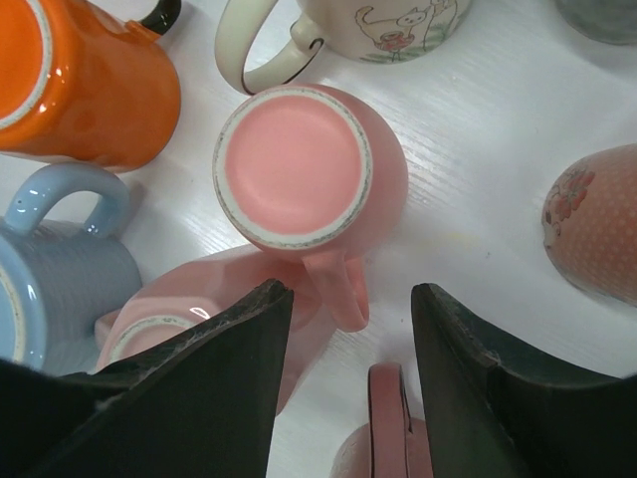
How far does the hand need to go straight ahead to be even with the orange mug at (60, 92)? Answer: 0.080 m
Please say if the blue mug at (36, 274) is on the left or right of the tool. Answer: left
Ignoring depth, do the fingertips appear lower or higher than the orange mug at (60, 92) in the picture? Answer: lower
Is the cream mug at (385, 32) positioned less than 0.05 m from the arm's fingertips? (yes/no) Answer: no
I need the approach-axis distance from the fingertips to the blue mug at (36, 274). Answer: 0.030 m
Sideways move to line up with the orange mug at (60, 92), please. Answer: left by 0.124 m
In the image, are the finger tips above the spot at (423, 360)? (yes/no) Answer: yes
